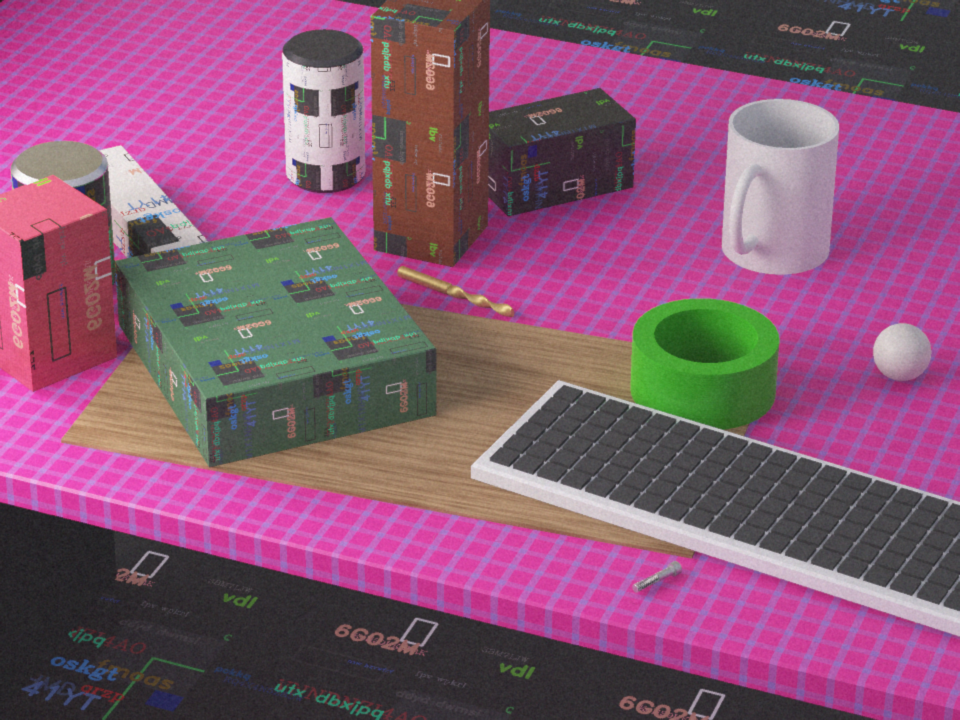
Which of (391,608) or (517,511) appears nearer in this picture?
(517,511)

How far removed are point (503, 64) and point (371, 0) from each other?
1917 millimetres

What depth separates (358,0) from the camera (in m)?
4.544

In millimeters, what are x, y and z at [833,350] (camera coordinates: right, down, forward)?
(268, -7, 2247)

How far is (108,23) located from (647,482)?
90.0 cm

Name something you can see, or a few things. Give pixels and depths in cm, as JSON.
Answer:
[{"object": "bolt", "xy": [659, 576], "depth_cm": 198.7}]

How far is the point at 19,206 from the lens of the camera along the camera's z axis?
85.22 inches

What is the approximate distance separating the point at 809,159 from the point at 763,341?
0.201m

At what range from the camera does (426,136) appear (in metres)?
2.296

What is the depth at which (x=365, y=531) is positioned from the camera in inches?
80.34

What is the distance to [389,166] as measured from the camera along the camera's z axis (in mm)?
2324

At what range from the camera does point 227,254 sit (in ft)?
7.356

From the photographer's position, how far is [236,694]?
3095 millimetres

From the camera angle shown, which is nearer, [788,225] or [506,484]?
[506,484]

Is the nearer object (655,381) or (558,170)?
(655,381)

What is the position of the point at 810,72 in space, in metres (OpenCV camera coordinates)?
(0.485, -0.422, 4.344)

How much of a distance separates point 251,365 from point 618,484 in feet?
0.906

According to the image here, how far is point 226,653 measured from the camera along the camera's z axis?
3154 mm
